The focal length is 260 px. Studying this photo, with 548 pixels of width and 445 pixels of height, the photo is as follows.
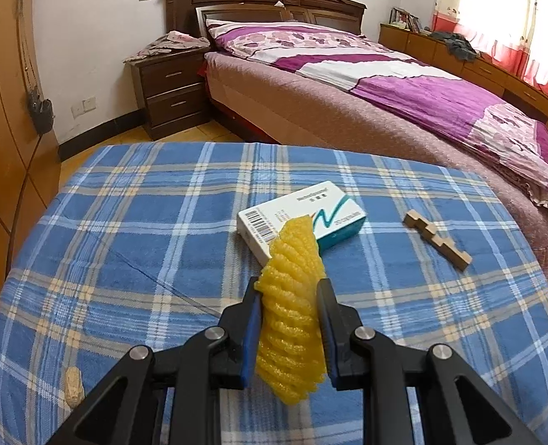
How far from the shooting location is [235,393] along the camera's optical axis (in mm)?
117

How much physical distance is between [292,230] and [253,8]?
6.717 feet

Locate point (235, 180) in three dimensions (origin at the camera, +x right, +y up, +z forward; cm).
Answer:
(-3.7, 4.0, 24.1)

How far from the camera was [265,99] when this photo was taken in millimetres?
1021

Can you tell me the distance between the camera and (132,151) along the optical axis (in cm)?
27.9

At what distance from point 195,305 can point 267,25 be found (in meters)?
1.933

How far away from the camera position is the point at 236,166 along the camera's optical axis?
0.847 feet

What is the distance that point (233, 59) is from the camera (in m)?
1.159

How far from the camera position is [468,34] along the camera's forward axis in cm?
171.6

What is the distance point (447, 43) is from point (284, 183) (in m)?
3.089

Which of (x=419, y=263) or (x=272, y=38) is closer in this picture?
(x=419, y=263)

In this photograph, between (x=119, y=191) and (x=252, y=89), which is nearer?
(x=119, y=191)

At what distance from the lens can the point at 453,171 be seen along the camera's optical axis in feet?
0.946

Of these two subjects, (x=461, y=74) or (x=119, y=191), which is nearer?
(x=119, y=191)

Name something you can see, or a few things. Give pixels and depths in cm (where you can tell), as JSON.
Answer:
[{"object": "blue plaid tablecloth", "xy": [130, 244], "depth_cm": 18.4}, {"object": "peanut shell", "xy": [73, 379]}, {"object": "yellow foam net", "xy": [292, 311]}, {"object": "notched wooden block", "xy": [438, 240], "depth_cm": 19.4}, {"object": "white-and-teal medicine box", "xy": [310, 202], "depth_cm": 19.5}]

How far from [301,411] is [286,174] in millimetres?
207

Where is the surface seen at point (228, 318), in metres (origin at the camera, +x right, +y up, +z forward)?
(-0.017, -0.036, 0.090)

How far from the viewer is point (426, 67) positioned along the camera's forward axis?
1421 mm
